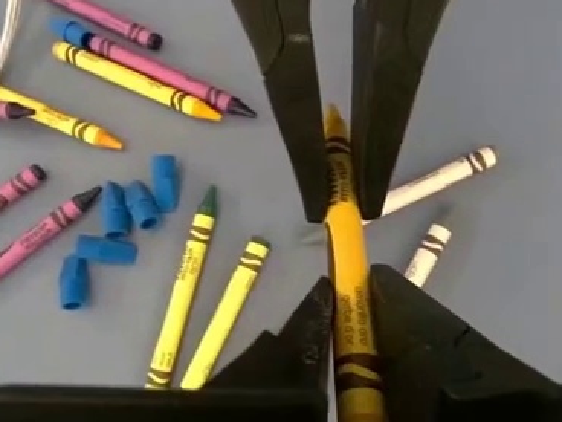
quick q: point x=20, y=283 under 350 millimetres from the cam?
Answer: yes
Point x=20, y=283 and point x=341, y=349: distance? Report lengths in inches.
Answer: around 7.2 inches
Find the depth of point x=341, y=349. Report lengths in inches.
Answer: around 3.6 inches
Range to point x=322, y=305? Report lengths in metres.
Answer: around 0.086 metres
